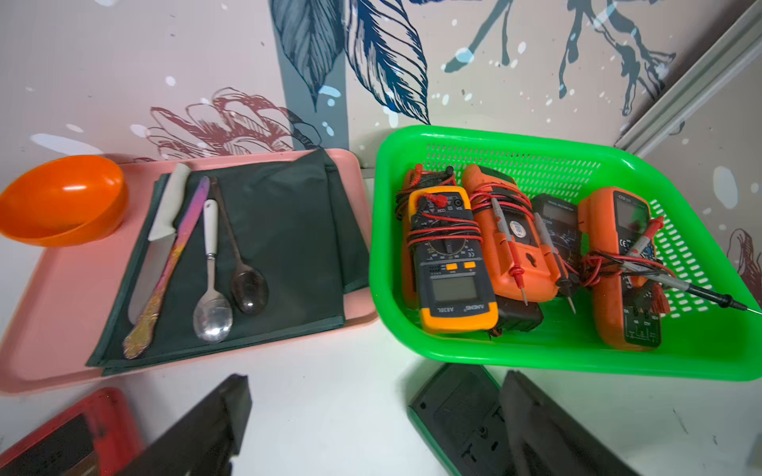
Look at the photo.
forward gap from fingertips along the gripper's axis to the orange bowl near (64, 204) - 23.3 centimetres
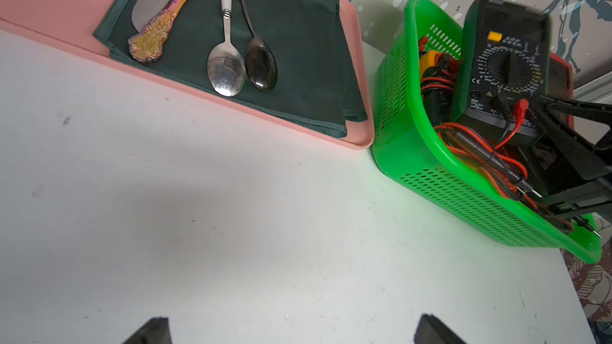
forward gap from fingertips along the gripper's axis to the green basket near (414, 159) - 20.5 centimetres
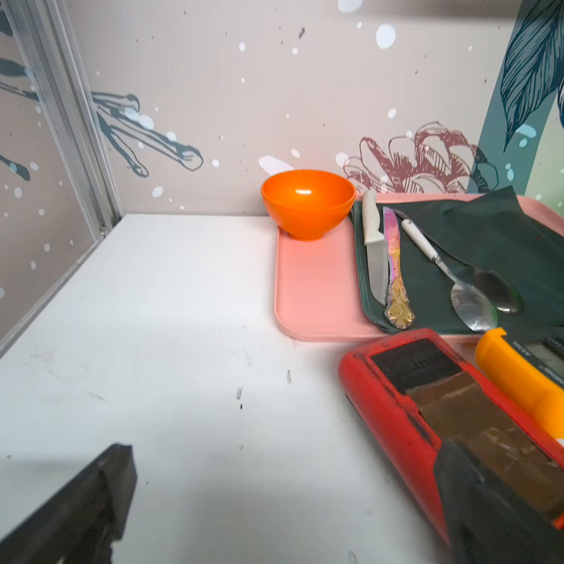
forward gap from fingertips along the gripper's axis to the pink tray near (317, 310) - 19.2 centimetres
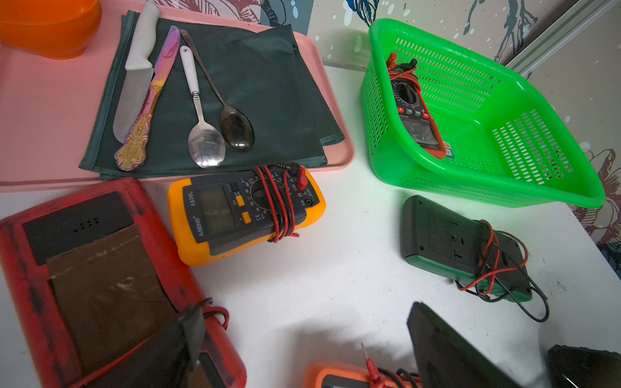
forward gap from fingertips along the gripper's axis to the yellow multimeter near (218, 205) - 10.1 centimetres
